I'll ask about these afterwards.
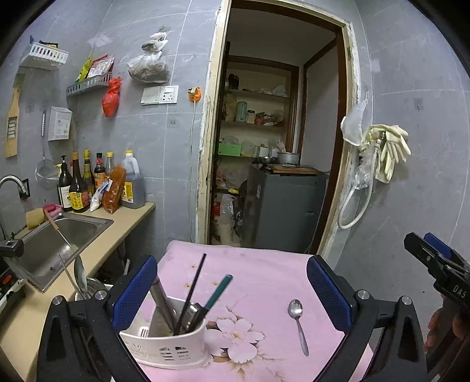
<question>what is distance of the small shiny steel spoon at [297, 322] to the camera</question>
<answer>11.6 inches.</answer>
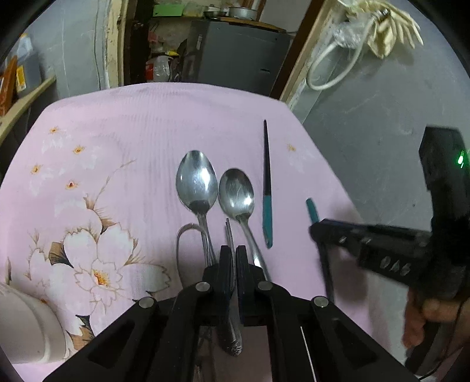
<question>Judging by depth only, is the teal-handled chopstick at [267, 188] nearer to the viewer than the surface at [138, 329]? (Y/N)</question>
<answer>N.</answer>
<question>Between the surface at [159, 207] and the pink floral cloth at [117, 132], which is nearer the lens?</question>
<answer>The surface at [159, 207].</answer>
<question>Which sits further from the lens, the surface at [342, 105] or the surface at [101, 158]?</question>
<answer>The surface at [342, 105].</answer>
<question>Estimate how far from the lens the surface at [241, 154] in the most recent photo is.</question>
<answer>7.5 inches.</answer>
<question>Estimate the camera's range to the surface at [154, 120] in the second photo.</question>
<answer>7.1 inches.</answer>
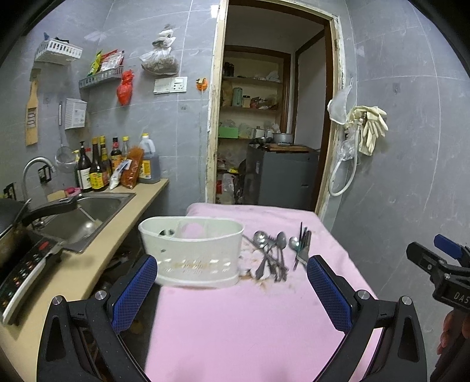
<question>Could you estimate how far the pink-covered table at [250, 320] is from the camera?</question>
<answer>10.4 inches.</answer>
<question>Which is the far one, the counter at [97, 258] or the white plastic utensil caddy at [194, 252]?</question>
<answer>The counter.</answer>
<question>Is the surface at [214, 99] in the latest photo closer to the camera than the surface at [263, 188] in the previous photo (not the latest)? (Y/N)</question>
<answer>N.</answer>
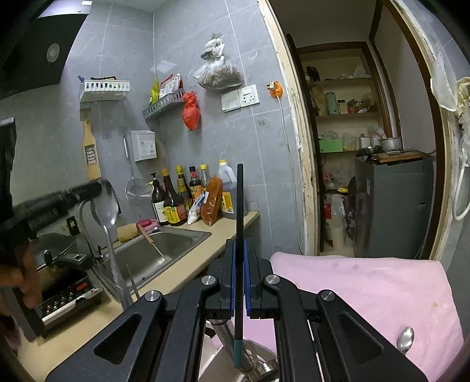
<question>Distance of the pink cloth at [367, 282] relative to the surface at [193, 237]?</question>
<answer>22.6 inches.</answer>
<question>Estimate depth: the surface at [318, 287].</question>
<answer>11.8 inches.</answer>
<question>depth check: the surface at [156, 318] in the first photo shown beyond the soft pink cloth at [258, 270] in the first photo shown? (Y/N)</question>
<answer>N.</answer>
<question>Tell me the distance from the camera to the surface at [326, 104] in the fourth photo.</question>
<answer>59.3 inches.</answer>
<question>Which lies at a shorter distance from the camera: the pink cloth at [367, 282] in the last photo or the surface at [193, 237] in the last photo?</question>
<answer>The pink cloth at [367, 282] in the last photo.</answer>
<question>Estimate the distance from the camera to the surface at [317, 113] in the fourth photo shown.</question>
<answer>61.3 inches.</answer>
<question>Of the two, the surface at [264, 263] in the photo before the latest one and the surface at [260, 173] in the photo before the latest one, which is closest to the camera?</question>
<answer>The surface at [264, 263] in the photo before the latest one.</answer>
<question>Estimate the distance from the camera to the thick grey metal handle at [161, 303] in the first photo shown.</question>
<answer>7.3 inches.</answer>
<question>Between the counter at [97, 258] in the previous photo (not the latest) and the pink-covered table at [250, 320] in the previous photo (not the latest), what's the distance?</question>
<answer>14.6 inches.</answer>
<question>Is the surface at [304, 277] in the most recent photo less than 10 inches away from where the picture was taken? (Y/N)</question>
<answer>N.</answer>
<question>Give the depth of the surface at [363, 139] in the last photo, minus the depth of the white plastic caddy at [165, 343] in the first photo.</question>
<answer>47.7 inches.</answer>
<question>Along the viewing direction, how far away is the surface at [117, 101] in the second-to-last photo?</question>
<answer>27.9 inches.</answer>
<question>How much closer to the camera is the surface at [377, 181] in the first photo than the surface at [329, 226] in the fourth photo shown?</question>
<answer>31.1 inches.</answer>
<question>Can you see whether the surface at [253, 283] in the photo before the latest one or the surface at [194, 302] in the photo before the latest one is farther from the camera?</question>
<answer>The surface at [253, 283] in the photo before the latest one.</answer>
